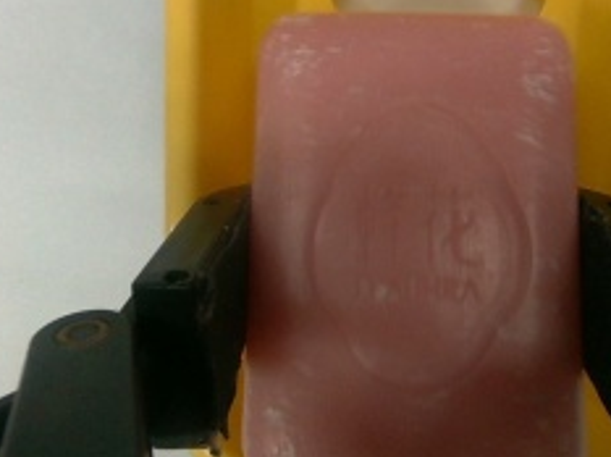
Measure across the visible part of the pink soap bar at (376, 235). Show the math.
Physical size: about 4.6 cm
Edge pixels: (253, 235), (575, 235)
Size in the image = 575 - 253 = 322 px
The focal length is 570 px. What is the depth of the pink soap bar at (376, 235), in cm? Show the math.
Distance from the camera = focal length * physical size / size in the image = 570 * 4.6 / 322 = 8.1 cm
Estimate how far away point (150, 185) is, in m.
0.143
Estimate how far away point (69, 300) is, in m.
0.152
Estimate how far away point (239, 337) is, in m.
0.081
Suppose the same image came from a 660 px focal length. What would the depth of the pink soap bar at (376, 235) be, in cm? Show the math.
Distance from the camera = focal length * physical size / size in the image = 660 * 4.6 / 322 = 9.4 cm
